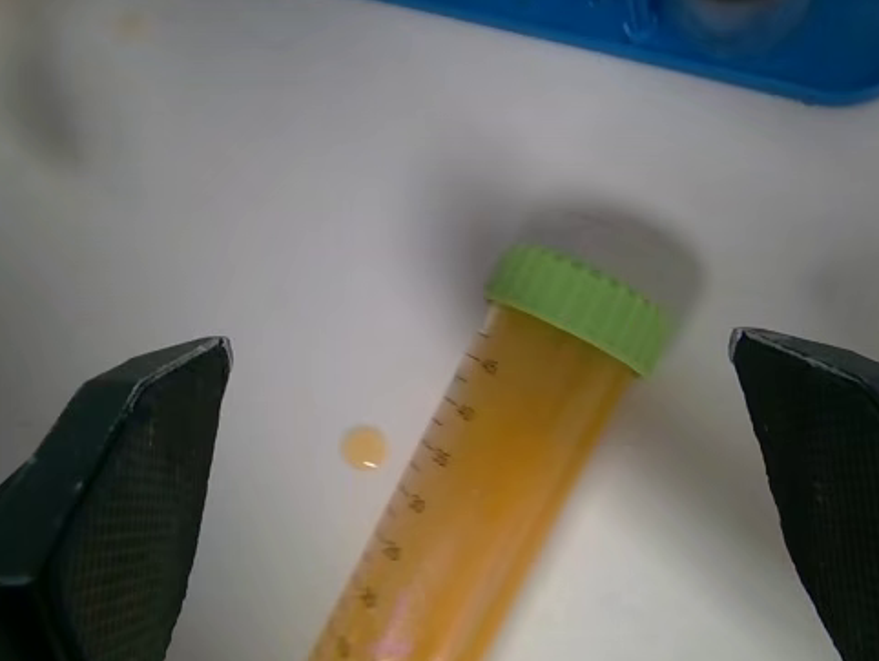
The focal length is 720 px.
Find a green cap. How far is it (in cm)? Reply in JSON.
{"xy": [580, 305], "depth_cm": 13.1}
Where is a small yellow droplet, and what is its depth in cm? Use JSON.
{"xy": [363, 446], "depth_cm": 17.2}
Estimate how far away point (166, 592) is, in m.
0.075
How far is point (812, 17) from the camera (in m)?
0.151
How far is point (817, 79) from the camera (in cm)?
14.8
